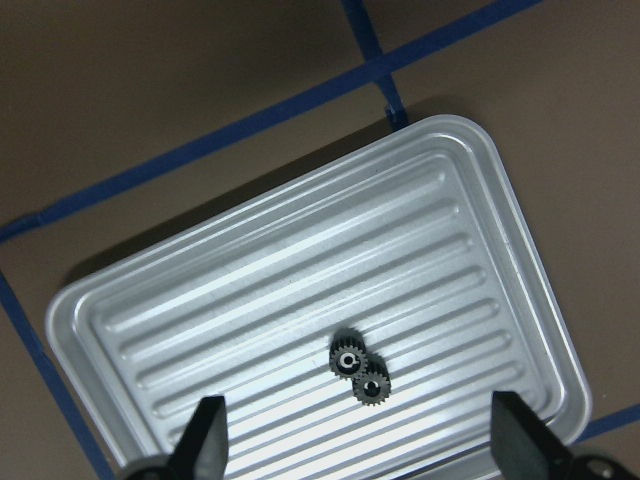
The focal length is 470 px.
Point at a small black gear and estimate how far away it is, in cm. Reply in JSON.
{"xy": [347, 357], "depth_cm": 25.9}
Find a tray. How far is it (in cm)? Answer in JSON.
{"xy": [401, 244], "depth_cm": 25.4}
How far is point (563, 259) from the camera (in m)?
0.255
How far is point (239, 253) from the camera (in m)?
0.256
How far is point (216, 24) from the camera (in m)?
0.237
